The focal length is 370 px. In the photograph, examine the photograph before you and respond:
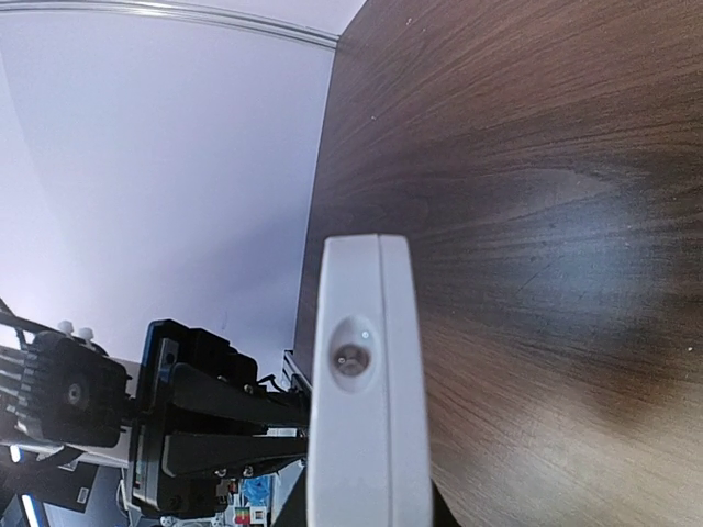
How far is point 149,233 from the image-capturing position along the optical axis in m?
0.676

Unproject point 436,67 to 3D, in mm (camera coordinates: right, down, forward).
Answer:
(80, -194, 334)

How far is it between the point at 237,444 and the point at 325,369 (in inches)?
4.50

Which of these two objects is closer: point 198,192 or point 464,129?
point 464,129

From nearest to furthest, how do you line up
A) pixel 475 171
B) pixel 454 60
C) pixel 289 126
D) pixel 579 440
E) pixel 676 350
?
pixel 676 350
pixel 579 440
pixel 475 171
pixel 454 60
pixel 289 126

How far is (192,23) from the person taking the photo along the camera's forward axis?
2.201 ft

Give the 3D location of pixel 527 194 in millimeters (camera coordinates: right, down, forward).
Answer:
(108, -42, 217)

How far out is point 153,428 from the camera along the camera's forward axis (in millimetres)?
139

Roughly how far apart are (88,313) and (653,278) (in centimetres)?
85.9

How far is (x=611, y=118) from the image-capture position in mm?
158

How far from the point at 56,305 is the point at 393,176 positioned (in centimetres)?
72.5

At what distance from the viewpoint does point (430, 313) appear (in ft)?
1.001

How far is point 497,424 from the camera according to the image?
214mm

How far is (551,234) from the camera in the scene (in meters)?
0.196

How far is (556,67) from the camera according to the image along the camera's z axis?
194mm

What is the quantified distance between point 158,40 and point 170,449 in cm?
85.1

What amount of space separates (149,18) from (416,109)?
0.715 metres

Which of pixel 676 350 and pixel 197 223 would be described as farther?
pixel 197 223

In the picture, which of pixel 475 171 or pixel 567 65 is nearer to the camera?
pixel 567 65

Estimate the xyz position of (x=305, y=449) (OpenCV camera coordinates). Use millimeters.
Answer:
(-21, 76, 137)

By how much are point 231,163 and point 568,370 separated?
0.720 metres

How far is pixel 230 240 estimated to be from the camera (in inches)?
29.01

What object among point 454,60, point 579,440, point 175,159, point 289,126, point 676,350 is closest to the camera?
point 676,350
